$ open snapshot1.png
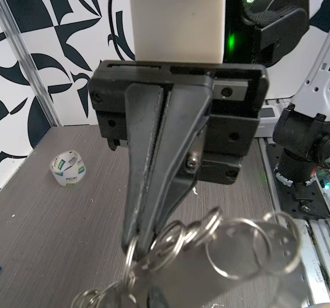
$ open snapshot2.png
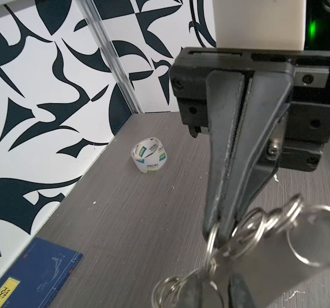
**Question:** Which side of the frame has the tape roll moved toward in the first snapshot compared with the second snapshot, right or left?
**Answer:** Left.

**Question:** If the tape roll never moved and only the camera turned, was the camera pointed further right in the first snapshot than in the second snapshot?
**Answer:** Yes.

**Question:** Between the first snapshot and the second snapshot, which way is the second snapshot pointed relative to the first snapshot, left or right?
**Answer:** Left.

